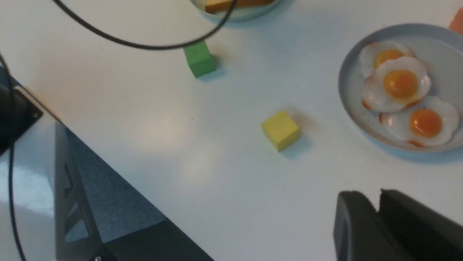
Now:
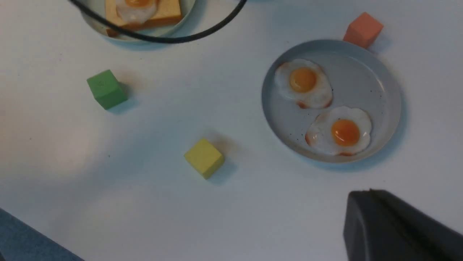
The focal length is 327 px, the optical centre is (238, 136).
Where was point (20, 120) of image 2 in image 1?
[124, 80]
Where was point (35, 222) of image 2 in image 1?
[126, 166]
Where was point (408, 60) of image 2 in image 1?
out of view
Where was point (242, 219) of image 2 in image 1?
[310, 194]
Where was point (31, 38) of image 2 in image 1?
[141, 11]
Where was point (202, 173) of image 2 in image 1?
[277, 143]
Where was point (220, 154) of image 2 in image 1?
[296, 127]
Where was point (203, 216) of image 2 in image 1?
[273, 185]
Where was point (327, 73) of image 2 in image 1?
[421, 59]
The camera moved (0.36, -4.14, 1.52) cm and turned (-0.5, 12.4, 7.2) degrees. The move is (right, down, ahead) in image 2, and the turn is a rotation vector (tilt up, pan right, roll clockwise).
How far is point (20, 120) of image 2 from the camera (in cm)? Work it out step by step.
Same point in image 1: (124, 80)
Lens distortion: small
With the camera's turn undone = (124, 80) rotated by (0.5, -12.4, -7.2) degrees = (29, 92)
Disparity in y = 92 - 120 = -28 px
Pixels from centre = 92 - 136 = -44 px
Depth = (focal length × move down - pixels from centre × move ahead) / disparity = (327 × (-4.14) - (-44) × 1.52) / (-28) = (-1353.78 - (-66.88)) / (-28) = -1286.9 / (-28) = 46.0 cm
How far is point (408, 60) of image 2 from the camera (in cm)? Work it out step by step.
Same point in image 1: out of view, so can't triangulate
Estimated depth ≈ 49.0 cm
